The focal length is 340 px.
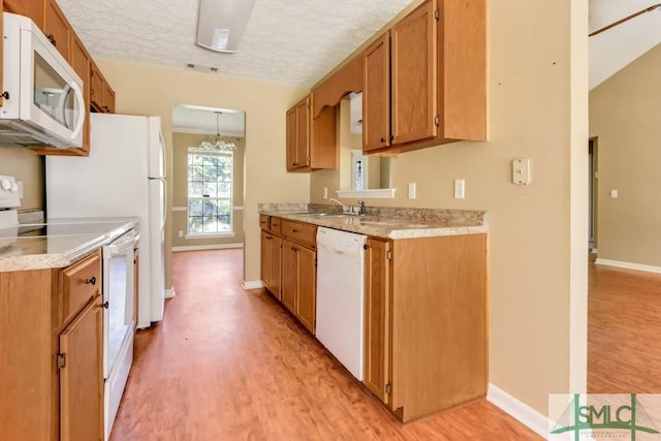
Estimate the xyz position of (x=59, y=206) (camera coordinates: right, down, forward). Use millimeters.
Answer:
(-1945, -104, 2430)

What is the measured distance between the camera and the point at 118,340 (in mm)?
1628

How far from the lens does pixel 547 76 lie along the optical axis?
1.48 metres

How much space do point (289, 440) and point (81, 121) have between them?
6.22 feet

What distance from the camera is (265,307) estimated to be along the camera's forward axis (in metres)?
3.30

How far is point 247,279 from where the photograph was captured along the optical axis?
3.97 metres

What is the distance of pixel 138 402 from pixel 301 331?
1.23m

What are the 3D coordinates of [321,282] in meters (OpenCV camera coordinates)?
(-0.06, 0.41, 2.22)

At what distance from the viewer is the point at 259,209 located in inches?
157

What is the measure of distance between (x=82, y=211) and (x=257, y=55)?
2.03 meters

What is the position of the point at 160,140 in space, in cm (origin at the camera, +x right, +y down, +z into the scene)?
(-141, -66, 280)

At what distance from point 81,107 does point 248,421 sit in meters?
1.78

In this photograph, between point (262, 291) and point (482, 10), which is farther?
point (262, 291)

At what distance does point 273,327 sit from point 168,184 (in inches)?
81.6

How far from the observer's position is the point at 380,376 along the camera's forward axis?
63.5 inches

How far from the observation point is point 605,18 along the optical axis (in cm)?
345

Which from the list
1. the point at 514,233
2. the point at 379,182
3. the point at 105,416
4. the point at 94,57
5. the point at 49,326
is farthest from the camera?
the point at 94,57

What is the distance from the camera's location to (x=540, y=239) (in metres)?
1.52

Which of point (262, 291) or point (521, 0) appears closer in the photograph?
point (521, 0)

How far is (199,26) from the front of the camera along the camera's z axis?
262 cm

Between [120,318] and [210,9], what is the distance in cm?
208

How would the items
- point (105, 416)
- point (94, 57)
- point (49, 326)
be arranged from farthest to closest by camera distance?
point (94, 57)
point (105, 416)
point (49, 326)
